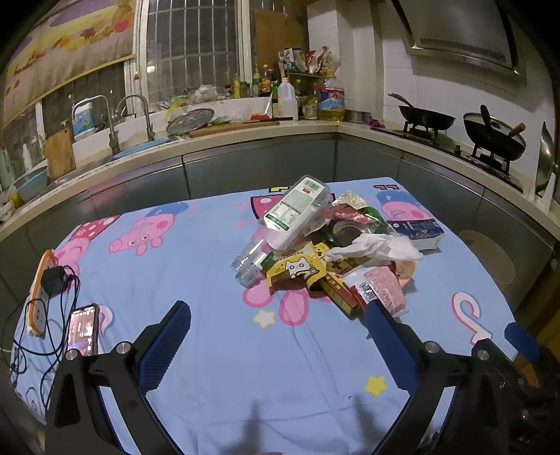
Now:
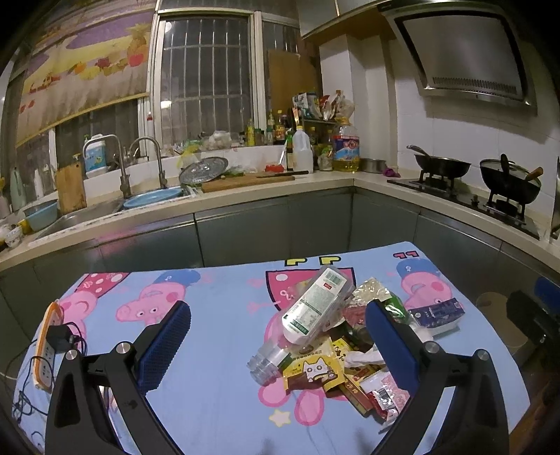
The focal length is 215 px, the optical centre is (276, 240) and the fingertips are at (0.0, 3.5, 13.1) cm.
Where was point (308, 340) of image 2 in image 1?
[290, 238]
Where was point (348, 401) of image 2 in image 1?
[332, 302]
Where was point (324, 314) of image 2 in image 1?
[304, 214]
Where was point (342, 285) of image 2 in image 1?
[320, 191]
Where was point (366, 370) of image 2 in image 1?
[348, 269]
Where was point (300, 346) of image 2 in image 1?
[283, 250]
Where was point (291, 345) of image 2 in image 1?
[274, 250]
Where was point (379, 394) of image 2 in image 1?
[362, 288]
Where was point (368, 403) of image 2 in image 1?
[352, 299]
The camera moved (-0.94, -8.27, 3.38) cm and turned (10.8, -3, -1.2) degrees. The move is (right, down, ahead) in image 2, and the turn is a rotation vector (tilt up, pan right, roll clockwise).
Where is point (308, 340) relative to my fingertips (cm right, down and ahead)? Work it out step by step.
Match in image 1: (290, 238)
Lens distortion: too large to triangulate
Estimated depth ~ 27.6 cm
Right of the camera ~ 4.5 cm
Down from the camera ~ 14.0 cm
From the fingertips = (right, down, depth) - fingertips = (4.5, 14.0, 27.6) - (0.0, 3.5, 13.1) = (4.5, 10.5, 14.5) cm
Would closing now pinch that exact spot? no
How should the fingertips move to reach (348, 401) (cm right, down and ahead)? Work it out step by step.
Match in image 1: (332, 302)
Lens distortion: too large to triangulate
Estimated depth ~ 22.1 cm
Right of the camera ~ 9.7 cm
Down from the camera ~ 22.0 cm
From the fingertips = (right, down, depth) - fingertips = (9.7, 22.0, 22.1) - (0.0, 3.5, 13.1) = (9.7, 18.5, 9.0) cm
Would closing now pinch that exact spot? no
